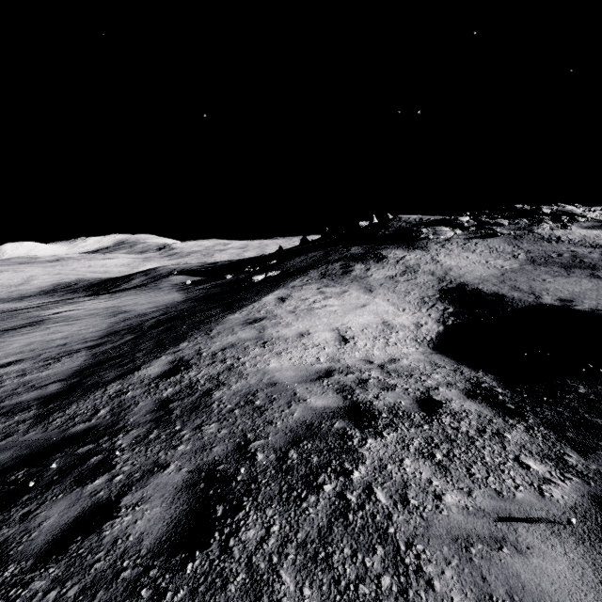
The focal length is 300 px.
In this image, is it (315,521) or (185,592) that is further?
(315,521)

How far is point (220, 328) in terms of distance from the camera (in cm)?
859

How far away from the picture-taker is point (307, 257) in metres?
26.4

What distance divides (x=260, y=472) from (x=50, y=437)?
3437 mm

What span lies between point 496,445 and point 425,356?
416 centimetres

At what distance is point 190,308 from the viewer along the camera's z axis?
1365 cm

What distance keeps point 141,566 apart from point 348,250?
24502mm

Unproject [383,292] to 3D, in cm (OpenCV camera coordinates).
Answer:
(355, -39, 1297)

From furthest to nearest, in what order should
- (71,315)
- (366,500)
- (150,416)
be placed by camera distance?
1. (71,315)
2. (150,416)
3. (366,500)

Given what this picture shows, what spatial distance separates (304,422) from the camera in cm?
379

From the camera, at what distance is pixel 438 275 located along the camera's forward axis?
1516 centimetres

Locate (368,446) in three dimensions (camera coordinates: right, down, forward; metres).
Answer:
(0.71, 1.53, 3.17)

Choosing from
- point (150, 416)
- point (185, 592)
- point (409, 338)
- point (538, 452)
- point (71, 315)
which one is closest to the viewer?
point (185, 592)

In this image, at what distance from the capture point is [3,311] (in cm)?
1822

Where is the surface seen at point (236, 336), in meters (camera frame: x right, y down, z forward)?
(-1.69, 0.93, 7.90)

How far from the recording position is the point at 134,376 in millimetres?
6070

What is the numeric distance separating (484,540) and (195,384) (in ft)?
15.7

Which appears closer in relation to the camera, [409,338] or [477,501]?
[477,501]

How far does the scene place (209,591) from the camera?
76.0 inches

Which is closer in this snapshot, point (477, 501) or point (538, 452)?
point (477, 501)

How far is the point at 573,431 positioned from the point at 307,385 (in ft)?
11.3

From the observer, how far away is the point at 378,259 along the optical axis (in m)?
19.4

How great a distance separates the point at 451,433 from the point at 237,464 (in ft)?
8.01
